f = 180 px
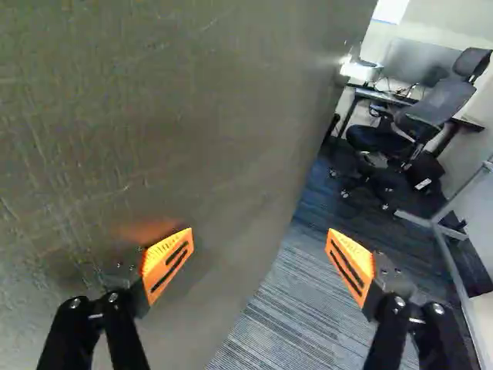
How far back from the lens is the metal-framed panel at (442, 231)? 143 cm
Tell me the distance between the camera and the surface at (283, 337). 83 cm
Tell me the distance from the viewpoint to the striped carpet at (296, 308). 92 cm
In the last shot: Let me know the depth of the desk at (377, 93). 204 cm
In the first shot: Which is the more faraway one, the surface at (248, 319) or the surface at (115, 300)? the surface at (248, 319)
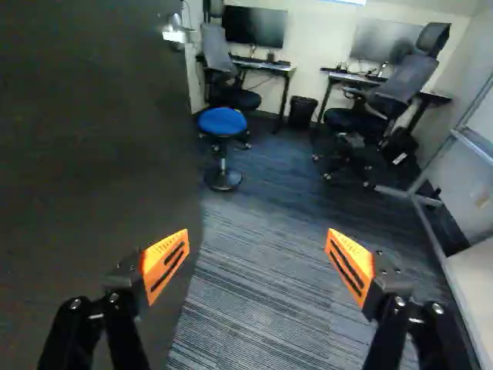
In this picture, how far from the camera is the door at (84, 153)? 28 cm
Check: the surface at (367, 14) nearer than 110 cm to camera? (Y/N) N
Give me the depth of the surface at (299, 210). 143 cm
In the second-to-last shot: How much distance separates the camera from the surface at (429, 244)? 138 cm
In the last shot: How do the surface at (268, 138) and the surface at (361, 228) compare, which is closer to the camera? the surface at (361, 228)
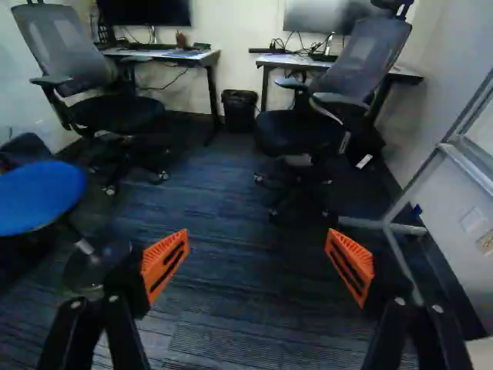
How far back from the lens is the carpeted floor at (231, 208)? 130 cm
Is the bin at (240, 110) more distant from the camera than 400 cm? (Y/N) N
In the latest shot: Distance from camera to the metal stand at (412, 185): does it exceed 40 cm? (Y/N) Y
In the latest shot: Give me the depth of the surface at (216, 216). 125 cm
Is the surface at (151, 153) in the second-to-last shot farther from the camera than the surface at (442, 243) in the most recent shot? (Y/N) N
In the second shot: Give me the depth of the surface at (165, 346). 70 cm
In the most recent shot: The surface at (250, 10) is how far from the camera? 156 cm
